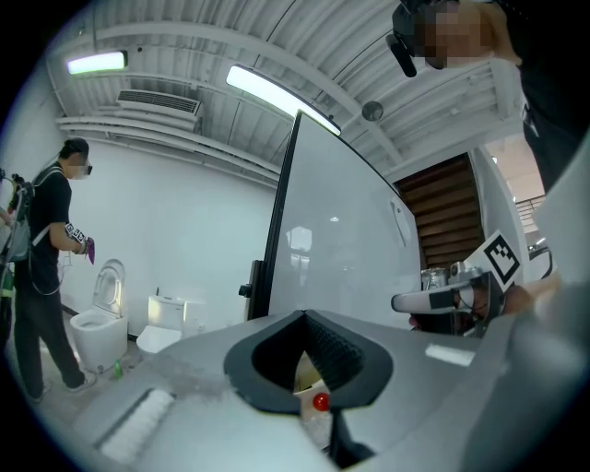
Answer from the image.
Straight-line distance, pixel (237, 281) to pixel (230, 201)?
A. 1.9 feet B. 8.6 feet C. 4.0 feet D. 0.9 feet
C.
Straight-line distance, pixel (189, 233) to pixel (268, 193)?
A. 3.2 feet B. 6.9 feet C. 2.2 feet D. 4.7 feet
D.
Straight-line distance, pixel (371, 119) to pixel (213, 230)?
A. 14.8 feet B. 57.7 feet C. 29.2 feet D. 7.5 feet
D.
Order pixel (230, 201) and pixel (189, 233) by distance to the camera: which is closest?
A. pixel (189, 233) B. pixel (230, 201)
A.
